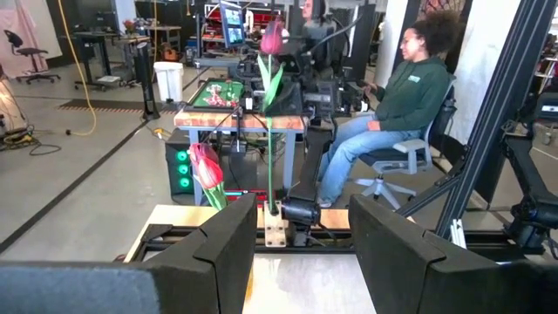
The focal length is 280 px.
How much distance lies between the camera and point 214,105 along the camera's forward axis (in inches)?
68.86

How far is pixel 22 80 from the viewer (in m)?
5.063

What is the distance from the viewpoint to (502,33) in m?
2.156

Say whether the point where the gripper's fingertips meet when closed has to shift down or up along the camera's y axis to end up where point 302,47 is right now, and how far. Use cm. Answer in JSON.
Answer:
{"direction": "up", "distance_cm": 20.6}

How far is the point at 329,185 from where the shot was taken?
1946 mm

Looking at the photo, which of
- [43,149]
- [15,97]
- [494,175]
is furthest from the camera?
[15,97]

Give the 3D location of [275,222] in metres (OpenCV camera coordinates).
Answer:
(-0.013, 0.169, 0.756)

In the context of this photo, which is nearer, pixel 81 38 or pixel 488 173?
pixel 488 173

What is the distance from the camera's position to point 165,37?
484.0 cm

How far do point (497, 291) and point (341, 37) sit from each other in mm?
543

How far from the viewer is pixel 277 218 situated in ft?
2.531

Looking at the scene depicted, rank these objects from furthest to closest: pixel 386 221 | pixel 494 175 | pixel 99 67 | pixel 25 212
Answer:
pixel 99 67
pixel 494 175
pixel 25 212
pixel 386 221

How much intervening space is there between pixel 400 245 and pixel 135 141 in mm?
3608

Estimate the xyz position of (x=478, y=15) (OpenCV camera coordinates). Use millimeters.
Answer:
(1771, -1294, 2507)

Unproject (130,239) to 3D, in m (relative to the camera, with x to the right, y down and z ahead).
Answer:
(-1.010, 0.537, 1.883)

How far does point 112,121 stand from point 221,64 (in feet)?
6.719

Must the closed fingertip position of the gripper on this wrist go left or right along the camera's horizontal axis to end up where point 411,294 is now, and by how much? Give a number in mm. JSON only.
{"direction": "right", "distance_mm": 21}

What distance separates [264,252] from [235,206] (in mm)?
627

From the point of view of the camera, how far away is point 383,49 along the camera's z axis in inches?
182.52

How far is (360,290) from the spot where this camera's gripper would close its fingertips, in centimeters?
58.0

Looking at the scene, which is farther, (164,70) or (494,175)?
(164,70)

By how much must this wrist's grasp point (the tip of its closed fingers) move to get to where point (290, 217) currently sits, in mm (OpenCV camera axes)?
(12, 114, 539)

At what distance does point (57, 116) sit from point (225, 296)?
15.726 feet

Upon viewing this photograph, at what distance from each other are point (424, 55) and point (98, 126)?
145.89 inches

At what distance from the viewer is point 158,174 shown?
2636mm

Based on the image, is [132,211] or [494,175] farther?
[494,175]

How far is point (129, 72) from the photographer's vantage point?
525.2 centimetres
